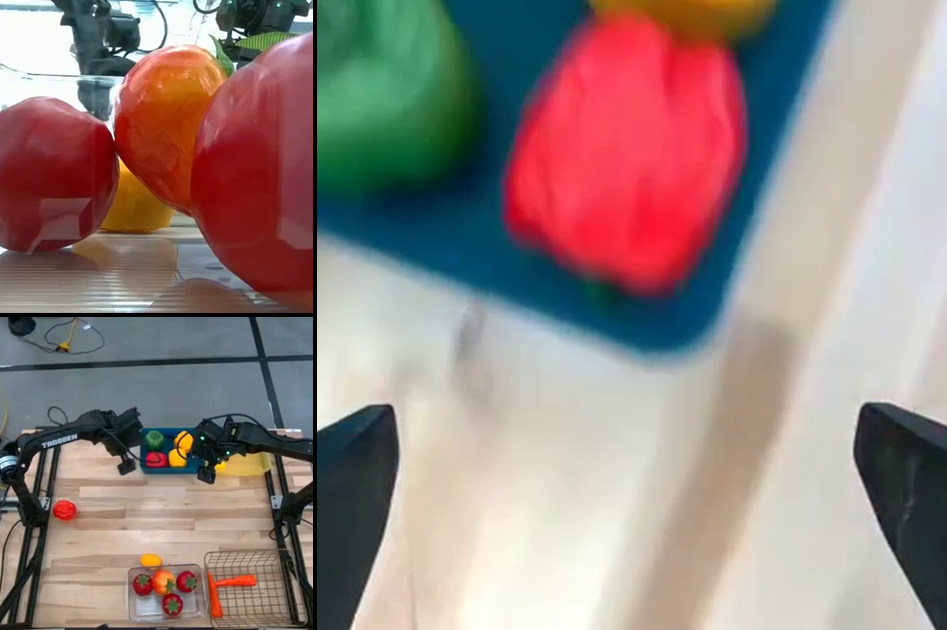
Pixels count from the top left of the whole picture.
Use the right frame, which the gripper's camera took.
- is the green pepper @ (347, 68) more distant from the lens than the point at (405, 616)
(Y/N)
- N
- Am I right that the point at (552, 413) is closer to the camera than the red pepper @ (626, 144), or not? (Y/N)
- N
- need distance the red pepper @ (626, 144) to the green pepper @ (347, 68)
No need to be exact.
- Approximately 8 cm
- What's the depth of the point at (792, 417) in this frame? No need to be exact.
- Approximately 25 cm
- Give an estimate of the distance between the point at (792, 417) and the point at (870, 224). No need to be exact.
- Approximately 8 cm
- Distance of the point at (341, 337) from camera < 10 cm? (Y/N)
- N
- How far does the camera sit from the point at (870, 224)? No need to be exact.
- Approximately 26 cm
